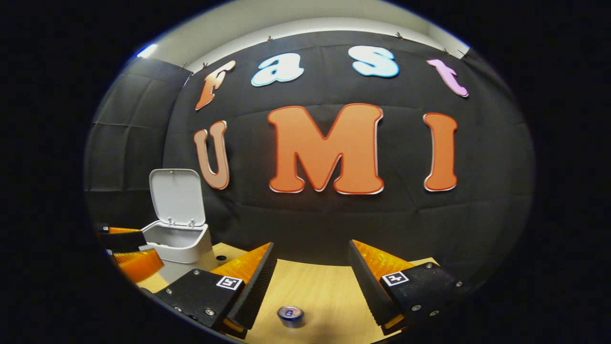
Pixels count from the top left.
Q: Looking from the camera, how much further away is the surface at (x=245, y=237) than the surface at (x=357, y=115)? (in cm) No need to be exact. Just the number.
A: 16
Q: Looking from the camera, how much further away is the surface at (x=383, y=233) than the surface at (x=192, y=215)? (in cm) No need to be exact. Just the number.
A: 9
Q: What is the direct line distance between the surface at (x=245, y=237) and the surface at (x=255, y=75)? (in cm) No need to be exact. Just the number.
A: 81
